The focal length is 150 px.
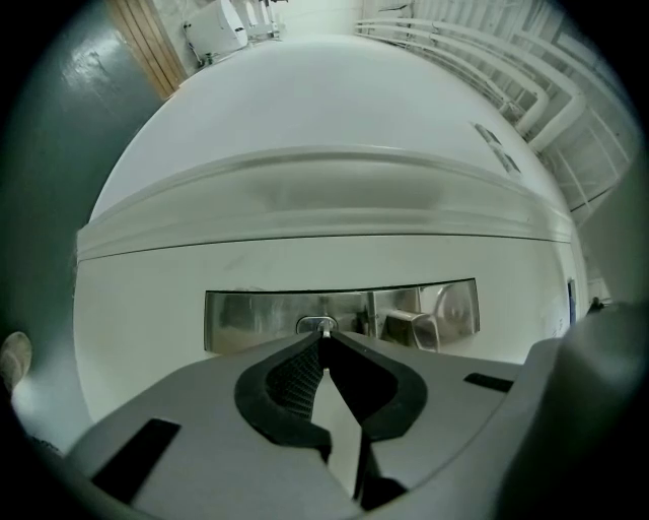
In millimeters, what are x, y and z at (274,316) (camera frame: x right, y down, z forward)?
(-47, 56, 137)

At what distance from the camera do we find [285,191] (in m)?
0.161

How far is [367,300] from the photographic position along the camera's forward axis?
141 millimetres

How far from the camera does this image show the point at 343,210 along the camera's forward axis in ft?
0.537

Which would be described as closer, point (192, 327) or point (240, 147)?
point (192, 327)

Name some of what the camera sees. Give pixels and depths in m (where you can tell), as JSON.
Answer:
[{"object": "keyhole", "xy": [313, 325], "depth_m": 0.135}, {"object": "steel lock plate", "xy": [253, 317], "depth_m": 0.137}, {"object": "door handle", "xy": [412, 327]}]

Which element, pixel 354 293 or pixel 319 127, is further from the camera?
pixel 319 127

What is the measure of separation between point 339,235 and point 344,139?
13.0 centimetres

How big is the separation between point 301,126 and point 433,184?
197mm

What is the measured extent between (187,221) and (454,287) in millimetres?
342

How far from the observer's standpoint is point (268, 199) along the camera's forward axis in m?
0.161

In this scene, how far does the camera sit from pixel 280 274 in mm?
150

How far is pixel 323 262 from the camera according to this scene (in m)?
0.154

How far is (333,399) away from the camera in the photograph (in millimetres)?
124

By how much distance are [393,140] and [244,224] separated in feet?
0.738

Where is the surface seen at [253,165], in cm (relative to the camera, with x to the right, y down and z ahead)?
(-8.7, -11.3, 16.2)

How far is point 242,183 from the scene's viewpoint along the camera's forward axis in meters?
0.160

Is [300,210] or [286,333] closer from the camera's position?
[286,333]
